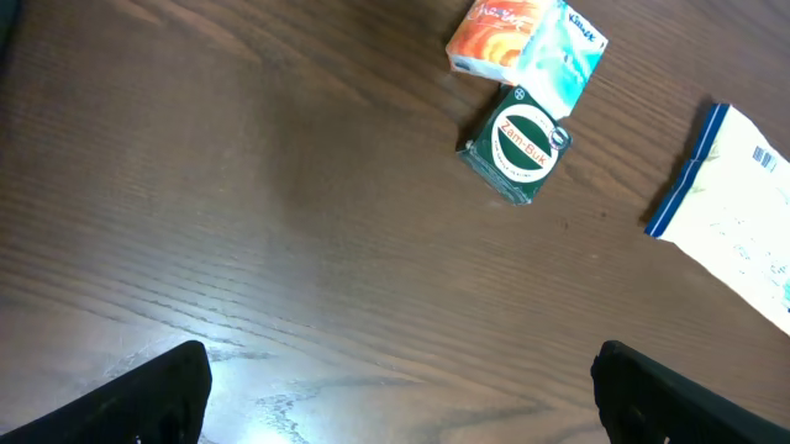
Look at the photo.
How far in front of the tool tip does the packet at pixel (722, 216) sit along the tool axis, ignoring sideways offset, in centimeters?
25.5 cm.
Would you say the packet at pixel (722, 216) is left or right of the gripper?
Right.
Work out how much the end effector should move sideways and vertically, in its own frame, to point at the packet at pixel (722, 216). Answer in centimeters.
Right 29.4 cm; down 8.1 cm.
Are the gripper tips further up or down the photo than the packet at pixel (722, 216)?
Down.
